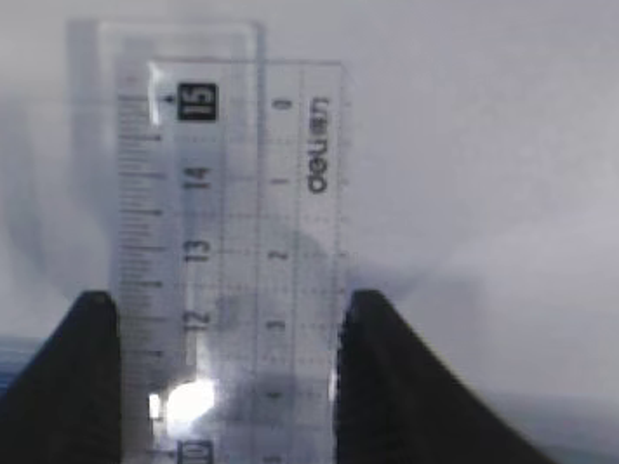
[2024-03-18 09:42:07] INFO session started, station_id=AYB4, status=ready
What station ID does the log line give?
The station ID in the log is AYB4.
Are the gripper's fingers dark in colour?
Yes, they are black.
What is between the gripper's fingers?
a clear plastic ruler
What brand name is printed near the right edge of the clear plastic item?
deli
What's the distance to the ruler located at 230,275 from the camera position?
Relative to the camera, the ruler located at 230,275 sits at a depth of 12.6 cm.
